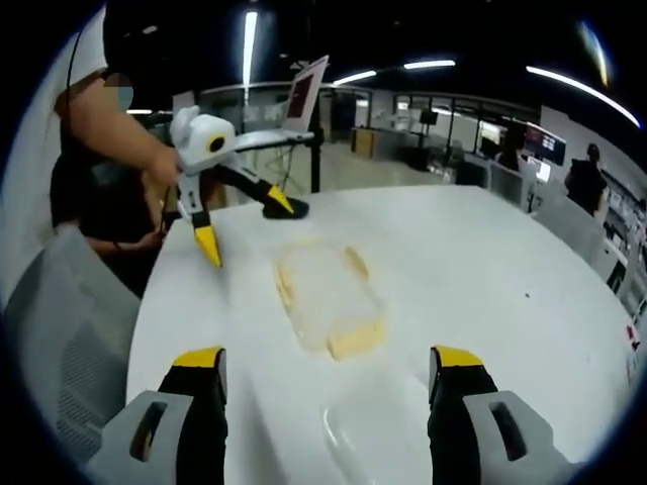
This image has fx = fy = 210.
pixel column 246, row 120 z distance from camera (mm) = 4528
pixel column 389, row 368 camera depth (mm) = 182
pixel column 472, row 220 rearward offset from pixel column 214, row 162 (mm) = 238
